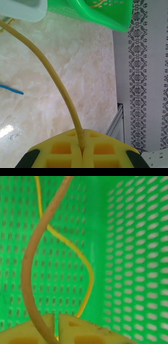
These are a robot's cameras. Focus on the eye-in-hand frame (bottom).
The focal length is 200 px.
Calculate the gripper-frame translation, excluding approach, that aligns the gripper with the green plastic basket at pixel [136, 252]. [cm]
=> For a straight-on approach to the green plastic basket at pixel [136, 252], shift the end effector 6.3 cm right and 0.2 cm up.
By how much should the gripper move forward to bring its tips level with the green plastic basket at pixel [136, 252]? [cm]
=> Looking down the gripper's axis, the fingertips are behind the green plastic basket at pixel [136, 252] by 7.0 cm.
